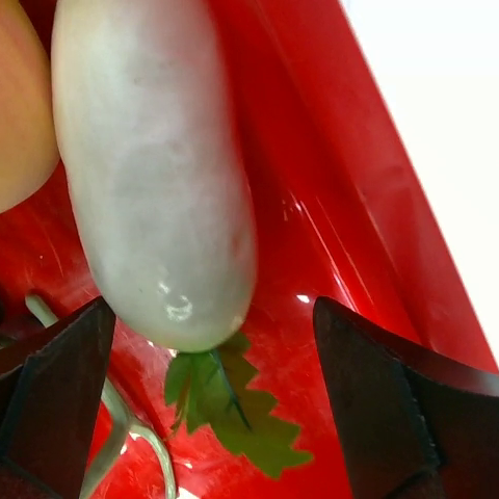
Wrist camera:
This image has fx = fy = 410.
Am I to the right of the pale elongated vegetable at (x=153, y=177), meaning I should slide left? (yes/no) Yes.
